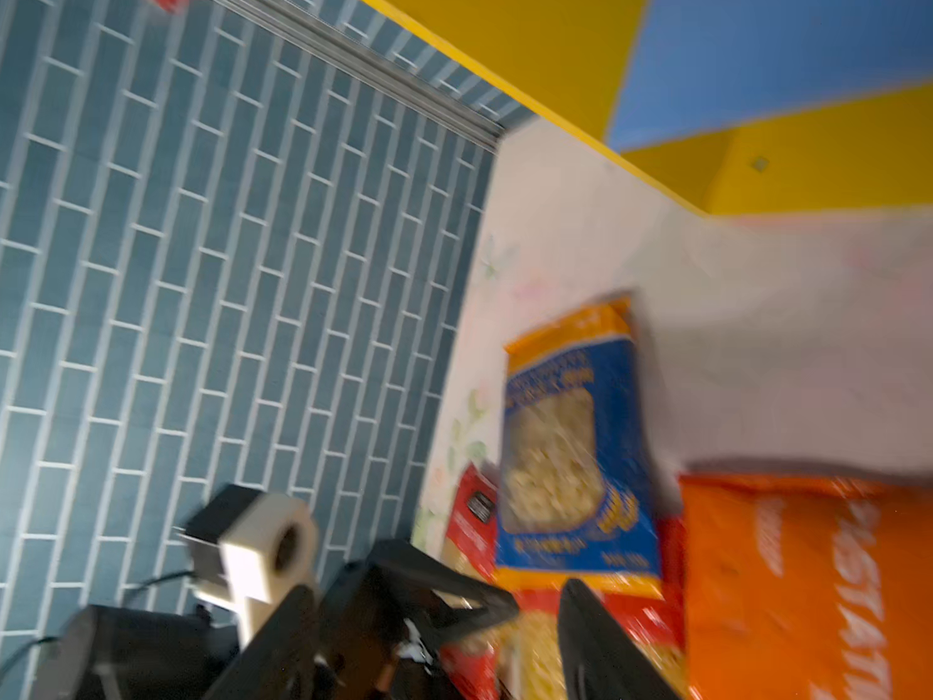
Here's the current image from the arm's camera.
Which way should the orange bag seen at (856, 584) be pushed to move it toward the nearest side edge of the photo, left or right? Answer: right
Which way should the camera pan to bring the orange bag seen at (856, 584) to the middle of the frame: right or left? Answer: right
